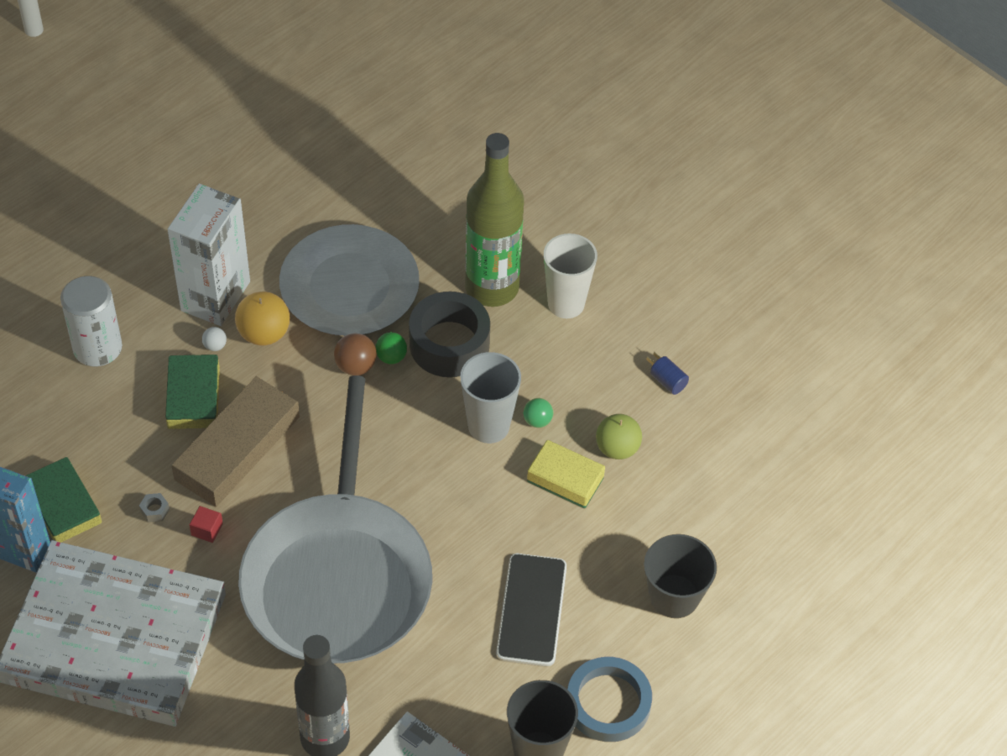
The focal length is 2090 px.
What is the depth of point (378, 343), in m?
2.810
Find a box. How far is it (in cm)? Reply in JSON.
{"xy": [209, 254], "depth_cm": 273.1}
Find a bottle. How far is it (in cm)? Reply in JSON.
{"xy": [494, 229], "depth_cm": 275.4}
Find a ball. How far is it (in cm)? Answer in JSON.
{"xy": [355, 354], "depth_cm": 277.8}
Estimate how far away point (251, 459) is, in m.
2.713
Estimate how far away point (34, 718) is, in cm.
252.1
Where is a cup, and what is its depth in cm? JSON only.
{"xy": [679, 574], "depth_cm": 265.1}
